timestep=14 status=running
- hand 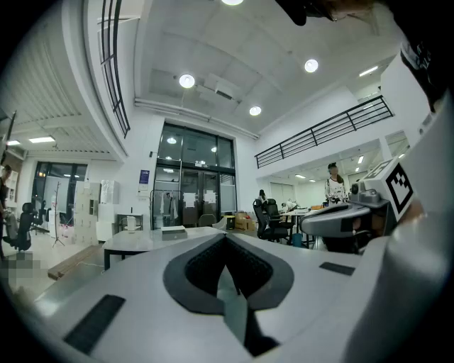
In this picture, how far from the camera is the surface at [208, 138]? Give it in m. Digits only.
4.92
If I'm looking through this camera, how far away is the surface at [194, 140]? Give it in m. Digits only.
4.49
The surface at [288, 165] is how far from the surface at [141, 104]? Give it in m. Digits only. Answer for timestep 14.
6.28
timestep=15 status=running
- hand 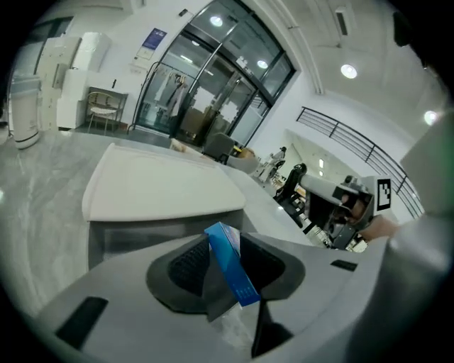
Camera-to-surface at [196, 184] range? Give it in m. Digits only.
0.19
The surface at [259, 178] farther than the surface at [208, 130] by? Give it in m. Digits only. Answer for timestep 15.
0.80
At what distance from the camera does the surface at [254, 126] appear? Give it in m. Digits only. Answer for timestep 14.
5.43
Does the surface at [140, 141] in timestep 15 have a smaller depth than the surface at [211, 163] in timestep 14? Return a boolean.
true
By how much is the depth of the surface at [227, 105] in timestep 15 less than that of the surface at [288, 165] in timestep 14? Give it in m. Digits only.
1.44
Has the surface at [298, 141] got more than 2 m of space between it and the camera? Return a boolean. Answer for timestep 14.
true
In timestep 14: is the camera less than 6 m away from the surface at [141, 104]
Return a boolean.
true
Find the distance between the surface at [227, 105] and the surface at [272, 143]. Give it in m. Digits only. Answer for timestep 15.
2.34
